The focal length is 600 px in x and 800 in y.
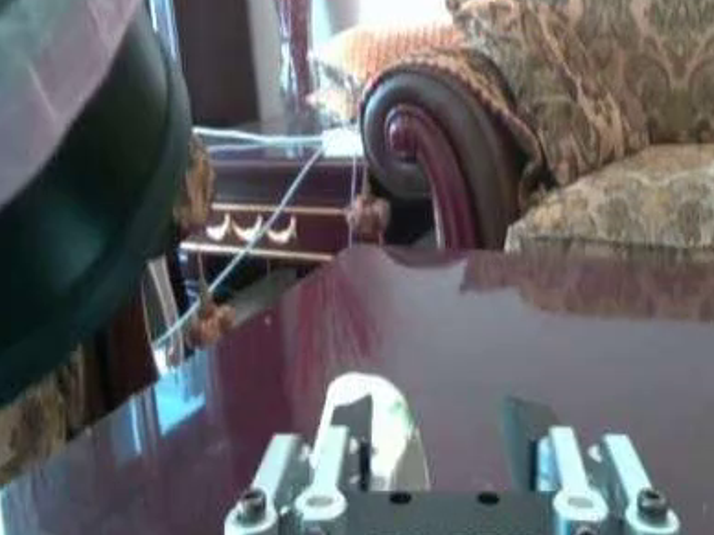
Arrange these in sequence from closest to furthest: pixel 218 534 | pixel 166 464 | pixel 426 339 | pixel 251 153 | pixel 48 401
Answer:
1. pixel 218 534
2. pixel 166 464
3. pixel 426 339
4. pixel 48 401
5. pixel 251 153

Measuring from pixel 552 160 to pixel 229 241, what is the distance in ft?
2.852

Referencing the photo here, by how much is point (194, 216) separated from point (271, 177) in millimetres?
456

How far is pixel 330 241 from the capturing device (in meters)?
1.480

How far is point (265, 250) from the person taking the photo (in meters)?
1.564

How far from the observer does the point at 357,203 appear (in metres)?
1.327

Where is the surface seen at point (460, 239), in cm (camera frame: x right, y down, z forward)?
(21.5, -4.4, 121.2)

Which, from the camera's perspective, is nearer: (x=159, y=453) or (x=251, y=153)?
(x=159, y=453)

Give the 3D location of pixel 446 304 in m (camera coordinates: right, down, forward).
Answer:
(0.091, 0.027, 0.601)

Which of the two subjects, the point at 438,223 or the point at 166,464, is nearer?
the point at 166,464

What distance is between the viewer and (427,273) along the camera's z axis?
2.259ft

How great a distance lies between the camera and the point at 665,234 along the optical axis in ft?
3.155

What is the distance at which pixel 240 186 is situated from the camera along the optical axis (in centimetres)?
157.3

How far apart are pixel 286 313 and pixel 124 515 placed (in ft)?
0.888

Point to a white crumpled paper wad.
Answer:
(392,425)

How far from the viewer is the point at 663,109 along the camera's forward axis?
141.7 cm

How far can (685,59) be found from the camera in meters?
1.388

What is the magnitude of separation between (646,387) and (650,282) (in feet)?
0.639
